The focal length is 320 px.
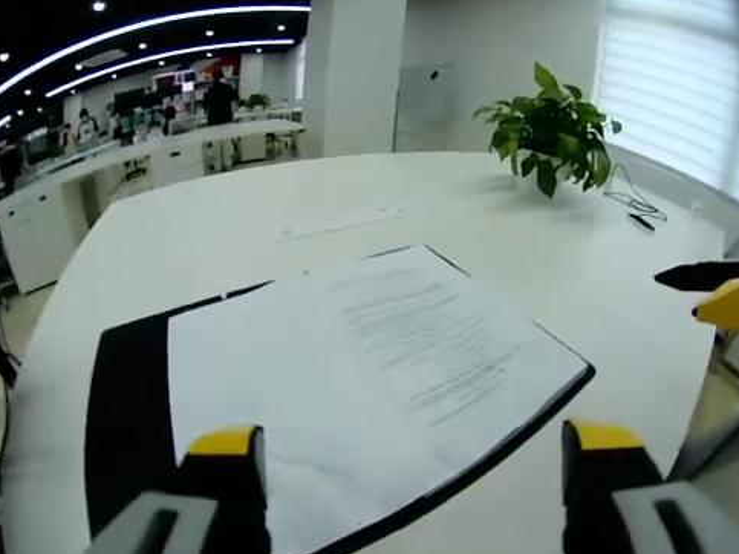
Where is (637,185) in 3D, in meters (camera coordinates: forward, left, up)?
(1.608, -1.847, 0.661)

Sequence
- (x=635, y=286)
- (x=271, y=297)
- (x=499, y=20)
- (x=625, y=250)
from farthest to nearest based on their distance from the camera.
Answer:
(x=499, y=20) → (x=625, y=250) → (x=635, y=286) → (x=271, y=297)

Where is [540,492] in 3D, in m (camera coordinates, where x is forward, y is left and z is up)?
(0.170, -0.118, -0.158)

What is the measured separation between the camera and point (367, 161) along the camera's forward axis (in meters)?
1.040

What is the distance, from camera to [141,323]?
1.056 feet

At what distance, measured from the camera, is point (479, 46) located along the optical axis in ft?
7.870

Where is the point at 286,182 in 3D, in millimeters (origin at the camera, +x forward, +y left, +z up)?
(803, 221, 244)

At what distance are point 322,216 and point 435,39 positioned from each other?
347.0cm

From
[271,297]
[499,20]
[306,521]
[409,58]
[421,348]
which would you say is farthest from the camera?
[409,58]

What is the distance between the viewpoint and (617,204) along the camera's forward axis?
0.853 metres

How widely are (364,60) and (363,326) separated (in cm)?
285.7

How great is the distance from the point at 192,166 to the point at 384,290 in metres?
2.120

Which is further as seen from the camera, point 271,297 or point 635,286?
point 635,286

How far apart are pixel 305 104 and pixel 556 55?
2.312m

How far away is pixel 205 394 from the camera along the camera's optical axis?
0.808 feet

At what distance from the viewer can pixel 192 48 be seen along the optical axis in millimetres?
4563

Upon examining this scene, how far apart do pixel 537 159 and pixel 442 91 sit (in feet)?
8.797

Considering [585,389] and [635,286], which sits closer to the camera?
[585,389]

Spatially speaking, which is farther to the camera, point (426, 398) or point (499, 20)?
point (499, 20)

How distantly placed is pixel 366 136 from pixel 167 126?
2475mm

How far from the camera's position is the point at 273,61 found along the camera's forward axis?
586.7 centimetres

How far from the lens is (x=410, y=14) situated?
3.017m

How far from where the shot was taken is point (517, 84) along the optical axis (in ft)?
7.251
